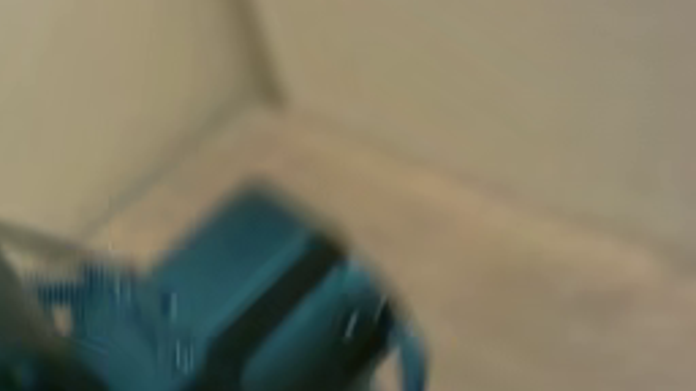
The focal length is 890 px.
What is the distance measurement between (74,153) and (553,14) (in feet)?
1.693

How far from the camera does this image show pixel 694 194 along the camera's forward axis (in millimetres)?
694

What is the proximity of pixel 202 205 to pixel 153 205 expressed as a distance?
0.065 meters

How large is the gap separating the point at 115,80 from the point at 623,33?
53.0 centimetres

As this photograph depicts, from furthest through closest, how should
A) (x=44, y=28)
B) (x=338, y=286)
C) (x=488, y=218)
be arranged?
(x=44, y=28)
(x=488, y=218)
(x=338, y=286)

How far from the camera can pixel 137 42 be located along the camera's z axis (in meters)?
0.962

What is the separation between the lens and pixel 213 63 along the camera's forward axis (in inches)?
41.09

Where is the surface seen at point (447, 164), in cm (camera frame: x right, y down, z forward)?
(9.1, -2.8, 88.9)

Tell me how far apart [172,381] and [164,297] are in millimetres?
29

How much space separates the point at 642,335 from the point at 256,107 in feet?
1.753

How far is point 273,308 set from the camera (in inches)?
9.55

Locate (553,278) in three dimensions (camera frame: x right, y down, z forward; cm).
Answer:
(16.1, 6.9, 74.8)

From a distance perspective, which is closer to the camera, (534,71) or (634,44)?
(634,44)

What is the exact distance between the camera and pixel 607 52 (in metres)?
0.674

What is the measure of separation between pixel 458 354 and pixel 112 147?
47.6 cm

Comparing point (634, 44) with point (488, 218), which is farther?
point (488, 218)

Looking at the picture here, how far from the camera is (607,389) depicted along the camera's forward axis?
0.657 m

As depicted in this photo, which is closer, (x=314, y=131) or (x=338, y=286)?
(x=338, y=286)

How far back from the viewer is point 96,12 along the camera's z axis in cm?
91.5

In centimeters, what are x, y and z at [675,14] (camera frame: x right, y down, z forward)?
(20.2, -11.2, 62.0)

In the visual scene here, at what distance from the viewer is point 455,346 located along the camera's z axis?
28.29 inches

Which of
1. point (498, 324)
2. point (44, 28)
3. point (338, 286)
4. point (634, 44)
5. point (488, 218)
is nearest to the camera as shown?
point (338, 286)

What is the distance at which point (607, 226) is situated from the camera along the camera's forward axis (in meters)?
0.777
